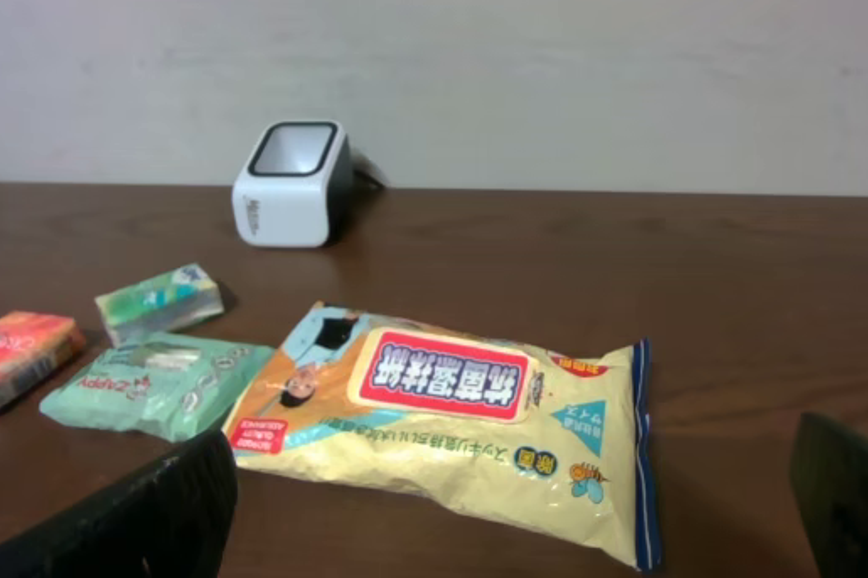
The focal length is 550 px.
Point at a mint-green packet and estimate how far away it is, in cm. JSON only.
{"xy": [164, 383], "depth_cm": 30.5}
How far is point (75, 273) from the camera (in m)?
0.472
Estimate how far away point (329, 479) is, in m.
0.256
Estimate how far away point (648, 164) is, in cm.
57.2
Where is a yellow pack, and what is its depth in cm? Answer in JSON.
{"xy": [393, 403], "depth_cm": 27.1}
